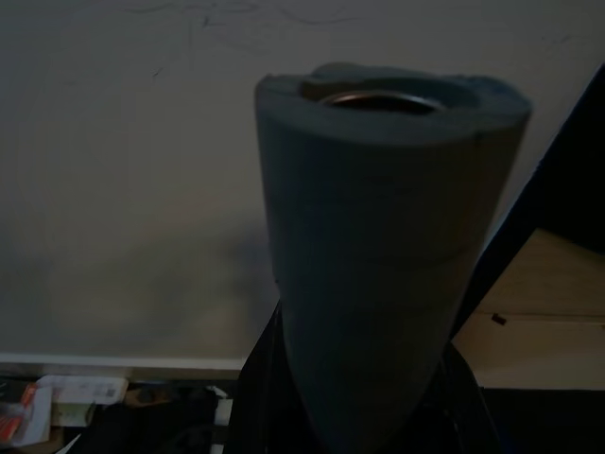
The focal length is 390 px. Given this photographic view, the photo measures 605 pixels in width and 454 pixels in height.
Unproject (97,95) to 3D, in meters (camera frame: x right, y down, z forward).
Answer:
(-0.145, -0.090, 0.259)

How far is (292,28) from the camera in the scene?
230 millimetres

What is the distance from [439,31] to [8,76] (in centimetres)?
27.8

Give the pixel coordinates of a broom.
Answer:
[378, 255]

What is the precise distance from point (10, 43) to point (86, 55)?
4.3 centimetres

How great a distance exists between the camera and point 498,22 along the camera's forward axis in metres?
0.226

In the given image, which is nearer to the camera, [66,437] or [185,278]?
[185,278]

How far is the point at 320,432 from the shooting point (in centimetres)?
6.6

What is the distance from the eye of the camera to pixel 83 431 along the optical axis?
1.962 ft

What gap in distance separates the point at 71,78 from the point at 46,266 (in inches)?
9.41

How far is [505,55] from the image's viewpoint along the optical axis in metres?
0.241

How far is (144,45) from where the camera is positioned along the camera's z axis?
23.6 cm

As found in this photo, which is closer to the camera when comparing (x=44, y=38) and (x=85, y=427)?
(x=44, y=38)

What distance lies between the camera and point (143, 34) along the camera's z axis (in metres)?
0.231

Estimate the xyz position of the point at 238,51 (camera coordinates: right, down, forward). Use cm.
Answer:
(-4.4, -11.1, 24.0)

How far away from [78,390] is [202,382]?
203 millimetres

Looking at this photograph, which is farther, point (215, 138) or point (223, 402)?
point (223, 402)

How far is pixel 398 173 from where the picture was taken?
57mm
